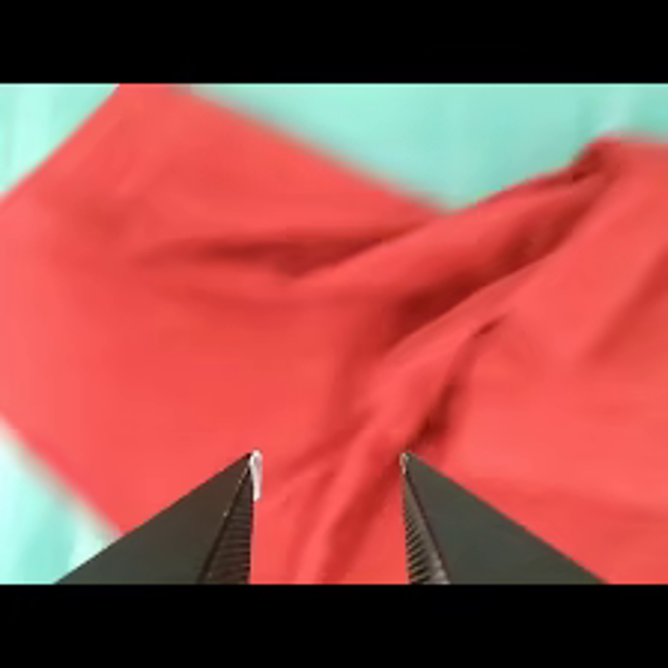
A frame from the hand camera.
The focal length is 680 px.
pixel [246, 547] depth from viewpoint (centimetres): 15.2
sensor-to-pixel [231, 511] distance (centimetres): 13.3
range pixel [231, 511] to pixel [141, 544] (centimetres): 2.1
